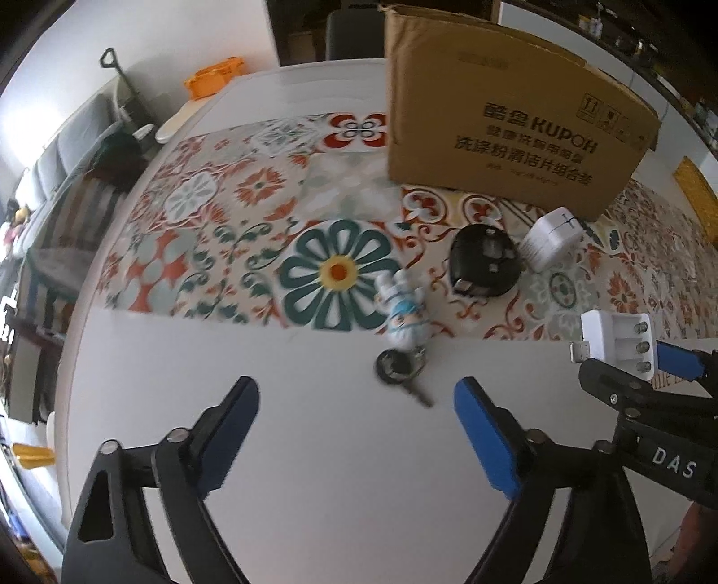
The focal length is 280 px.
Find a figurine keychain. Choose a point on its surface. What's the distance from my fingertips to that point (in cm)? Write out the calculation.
Where the fingertips would meet: at (355, 377), depth: about 13.1 cm
Figurine keychain: at (397, 365), depth: about 15.9 cm
Ahead = object depth - fingertip depth = 15.9 - 13.1 = 2.8 cm
Right of the fingertips: about 2.5 cm
Down from the fingertips: about 0.1 cm
Distance = sqrt(ahead^2 + right^2 + down^2) = sqrt(2.8^2 + 2.5^2 + 0.1^2) = 3.8 cm
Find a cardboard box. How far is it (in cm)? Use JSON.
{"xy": [494, 110], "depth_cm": 13.8}
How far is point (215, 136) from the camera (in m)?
0.303
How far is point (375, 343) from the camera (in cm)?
17.4
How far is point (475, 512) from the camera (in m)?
0.124
